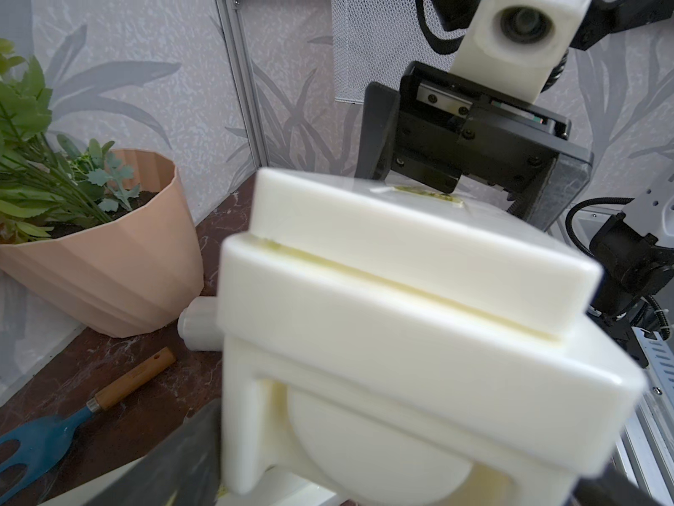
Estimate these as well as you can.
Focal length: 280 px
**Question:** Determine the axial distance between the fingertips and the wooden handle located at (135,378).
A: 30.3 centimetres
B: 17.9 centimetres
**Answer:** B: 17.9 centimetres

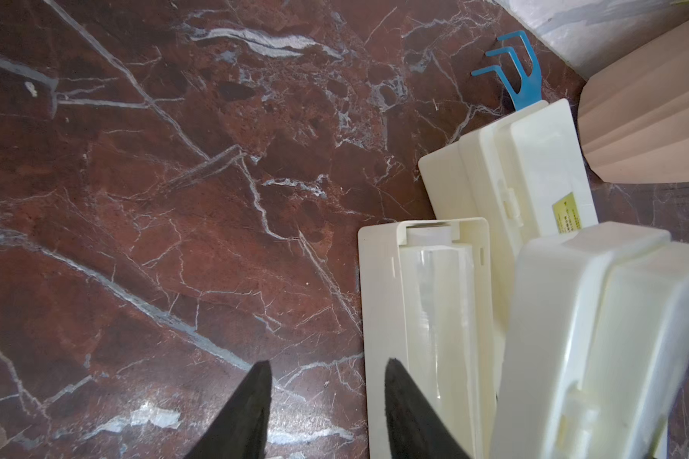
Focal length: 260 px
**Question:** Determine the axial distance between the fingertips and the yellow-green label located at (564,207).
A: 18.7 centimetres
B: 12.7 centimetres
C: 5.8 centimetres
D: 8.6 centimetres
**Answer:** B: 12.7 centimetres

